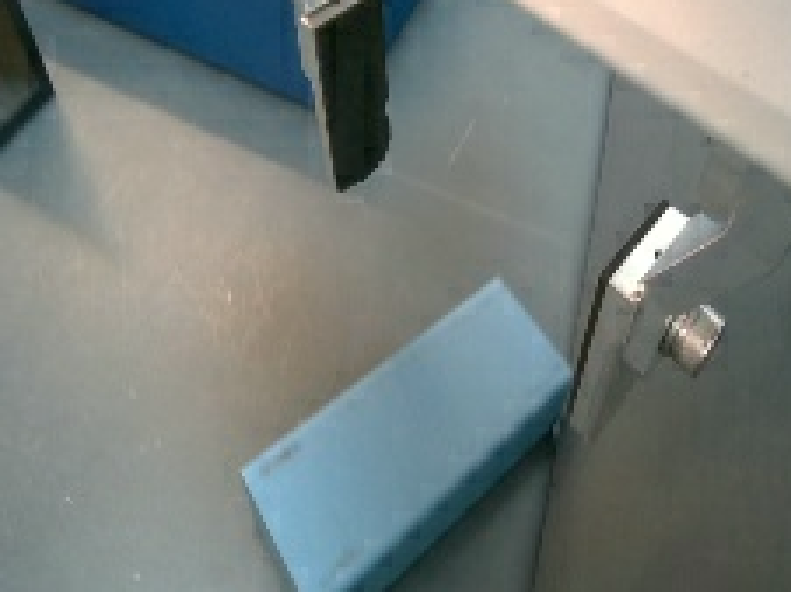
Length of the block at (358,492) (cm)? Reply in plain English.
It measures roughly 9.8 cm.
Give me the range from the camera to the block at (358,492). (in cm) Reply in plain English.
15.4 cm, roughly.
